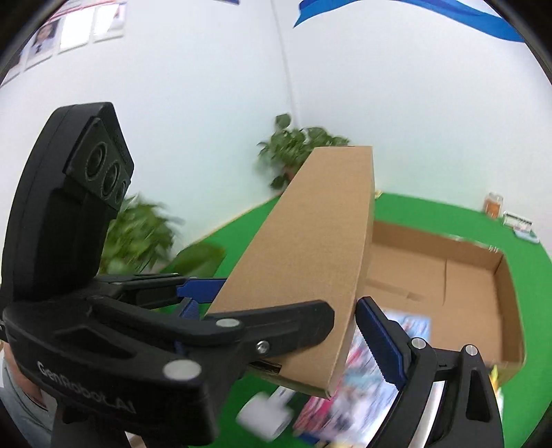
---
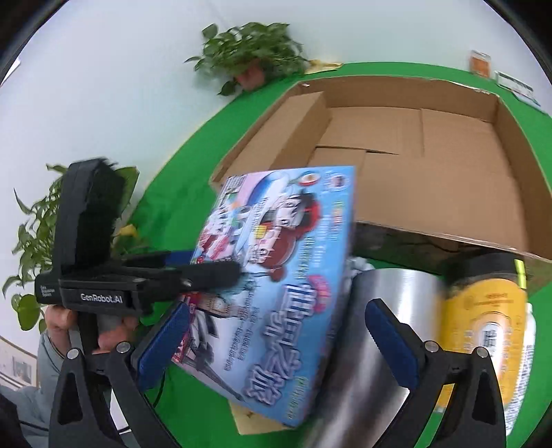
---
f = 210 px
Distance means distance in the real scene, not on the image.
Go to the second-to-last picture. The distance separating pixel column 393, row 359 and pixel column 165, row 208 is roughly 0.790 m.
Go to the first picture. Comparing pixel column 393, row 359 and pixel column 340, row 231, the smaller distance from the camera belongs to pixel column 393, row 359.
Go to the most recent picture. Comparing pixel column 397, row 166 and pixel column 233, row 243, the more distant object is pixel column 397, row 166.
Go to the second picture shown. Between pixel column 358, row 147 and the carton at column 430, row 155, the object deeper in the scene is pixel column 358, row 147.
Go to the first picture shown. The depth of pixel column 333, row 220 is 0.158 m.
